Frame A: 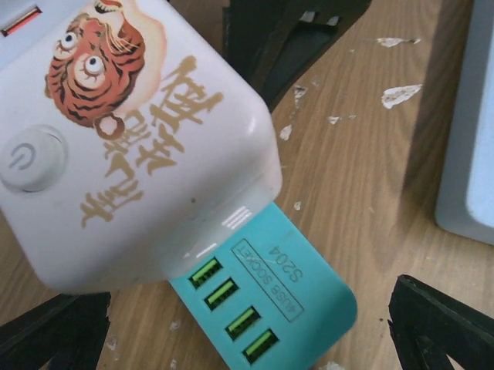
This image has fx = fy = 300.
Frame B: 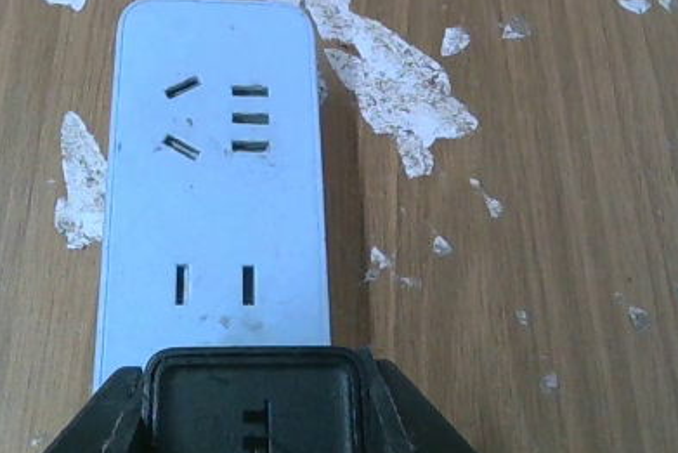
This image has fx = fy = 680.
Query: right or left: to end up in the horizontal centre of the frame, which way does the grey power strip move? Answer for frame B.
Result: Right.
